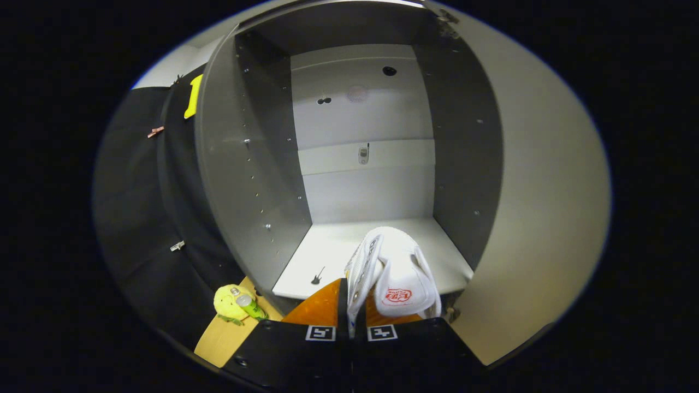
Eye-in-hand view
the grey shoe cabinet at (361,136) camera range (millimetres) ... 409
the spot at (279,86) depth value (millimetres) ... 301
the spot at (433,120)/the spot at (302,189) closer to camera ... spot at (433,120)
